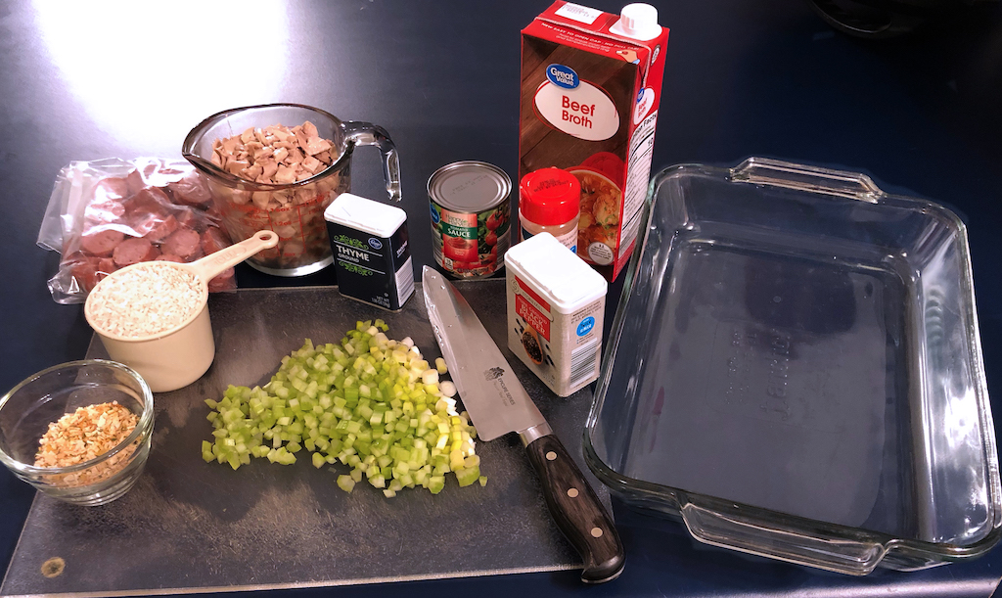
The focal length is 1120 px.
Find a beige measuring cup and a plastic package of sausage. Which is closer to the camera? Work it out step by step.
Beige measuring cup: at (181, 339), depth ≈ 85.7 cm
Plastic package of sausage: at (126, 221), depth ≈ 95.5 cm
Comparison: 85.7 < 95.5
Answer: beige measuring cup
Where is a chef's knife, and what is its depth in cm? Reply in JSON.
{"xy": [524, 419], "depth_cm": 84.6}
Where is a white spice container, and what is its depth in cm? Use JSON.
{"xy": [554, 312], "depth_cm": 82.0}
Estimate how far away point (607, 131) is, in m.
0.876
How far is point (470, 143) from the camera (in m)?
1.113
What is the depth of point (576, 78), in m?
0.858
